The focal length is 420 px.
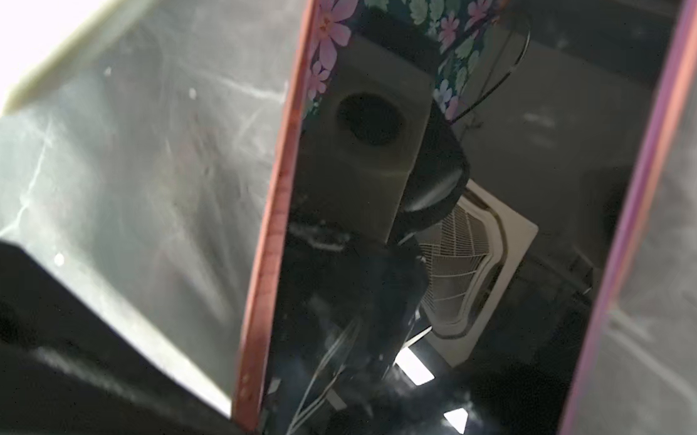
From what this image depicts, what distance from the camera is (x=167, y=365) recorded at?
0.146 meters

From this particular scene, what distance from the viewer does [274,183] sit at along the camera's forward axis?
0.360 ft

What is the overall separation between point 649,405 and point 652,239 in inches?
1.21

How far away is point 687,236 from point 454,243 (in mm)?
43

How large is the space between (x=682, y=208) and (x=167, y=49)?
137 millimetres

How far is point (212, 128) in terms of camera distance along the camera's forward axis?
0.417 ft

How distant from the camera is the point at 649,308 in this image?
0.244 feet

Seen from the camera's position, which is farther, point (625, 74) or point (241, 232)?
point (241, 232)

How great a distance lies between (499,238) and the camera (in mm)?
88

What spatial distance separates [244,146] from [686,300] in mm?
108

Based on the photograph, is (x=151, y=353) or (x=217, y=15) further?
(x=151, y=353)

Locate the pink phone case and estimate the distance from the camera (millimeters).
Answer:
(272,253), 109 millimeters

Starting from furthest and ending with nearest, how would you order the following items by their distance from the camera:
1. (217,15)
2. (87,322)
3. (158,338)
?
(158,338)
(217,15)
(87,322)

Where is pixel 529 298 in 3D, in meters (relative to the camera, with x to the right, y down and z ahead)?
(0.039, 0.016, 0.085)

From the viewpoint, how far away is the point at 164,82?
0.445ft

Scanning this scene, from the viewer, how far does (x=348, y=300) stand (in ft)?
0.340

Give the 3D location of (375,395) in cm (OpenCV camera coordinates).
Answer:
(0.7, 4.2, 10.1)

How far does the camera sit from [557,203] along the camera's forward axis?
82 millimetres
